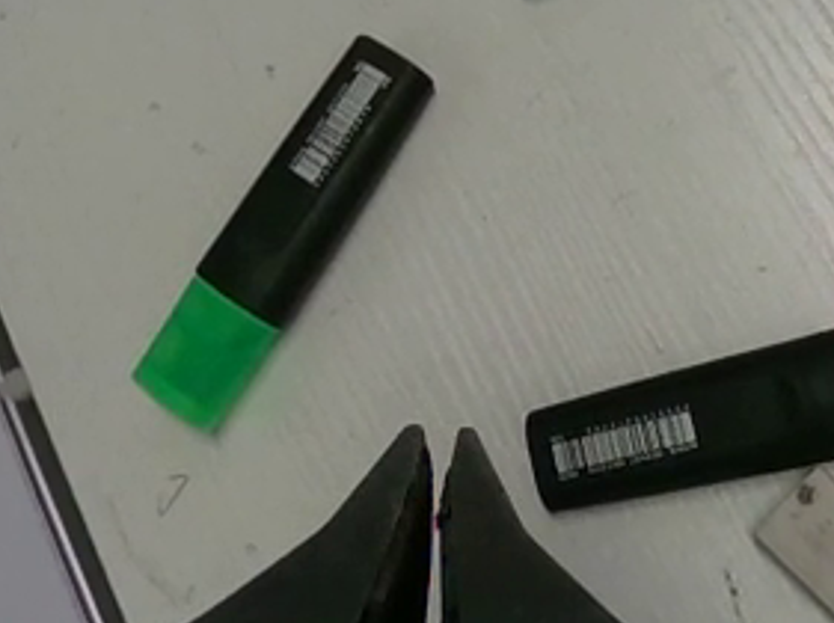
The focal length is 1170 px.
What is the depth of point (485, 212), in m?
0.286
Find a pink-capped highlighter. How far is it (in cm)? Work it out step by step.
Pixel: (832, 396)
Edge pixels: (760, 352), (786, 468)
Size in the image = √((786 − 760)² + (468 − 352)²) = 119 px
Physical size ≈ 2.5 cm
Distance from the camera = focal length × physical size / size in the image = 1170 × 2.5 / 119 = 24.6 cm
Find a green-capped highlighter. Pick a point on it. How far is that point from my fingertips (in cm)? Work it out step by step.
Where the fingertips would meet: at (438, 455), depth ≈ 14.9 cm
Green-capped highlighter: at (271, 250), depth ≈ 28.6 cm
Ahead = object depth − fingertip depth = 28.6 − 14.9 = 13.7 cm
Right of the fingertips ≈ -4.7 cm
Down from the fingertips ≈ -3.5 cm
Straight-line distance = √(ahead² + right² + down²) = √(13.7² + (-4.7)² + (-3.5)²) = 14.9 cm
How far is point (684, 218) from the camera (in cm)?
27.2
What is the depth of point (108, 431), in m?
0.310
